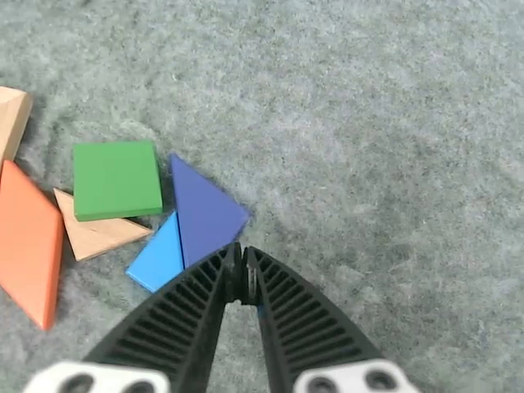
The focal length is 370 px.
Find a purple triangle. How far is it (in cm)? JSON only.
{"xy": [211, 220], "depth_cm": 17.1}
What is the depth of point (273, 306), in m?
0.102
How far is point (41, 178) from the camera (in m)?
0.169
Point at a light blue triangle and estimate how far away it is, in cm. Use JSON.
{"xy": [159, 264], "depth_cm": 16.2}
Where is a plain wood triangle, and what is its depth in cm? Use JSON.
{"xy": [92, 237], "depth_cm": 16.1}
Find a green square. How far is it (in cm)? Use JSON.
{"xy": [117, 180], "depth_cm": 16.2}
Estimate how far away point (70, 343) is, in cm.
15.4
